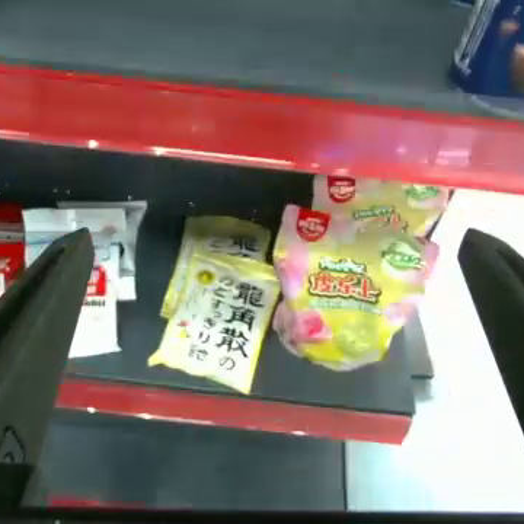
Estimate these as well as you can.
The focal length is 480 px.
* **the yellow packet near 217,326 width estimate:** 4.6 inches
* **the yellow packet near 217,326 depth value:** 24.4 inches
